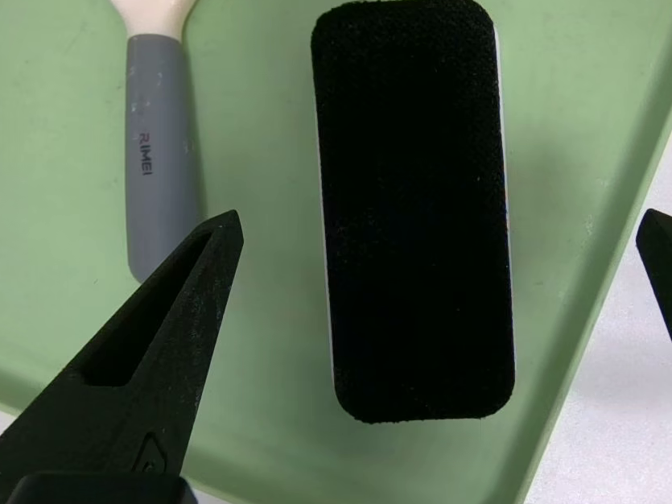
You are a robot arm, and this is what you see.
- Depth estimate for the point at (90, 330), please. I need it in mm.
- 205 millimeters.
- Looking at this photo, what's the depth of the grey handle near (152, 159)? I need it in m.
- 0.175 meters.
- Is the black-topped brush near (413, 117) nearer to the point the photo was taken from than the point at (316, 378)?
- Yes.
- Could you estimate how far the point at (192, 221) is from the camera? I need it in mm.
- 182 millimeters.
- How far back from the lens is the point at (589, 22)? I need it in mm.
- 172 millimeters.
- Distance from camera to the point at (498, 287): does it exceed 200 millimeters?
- No.
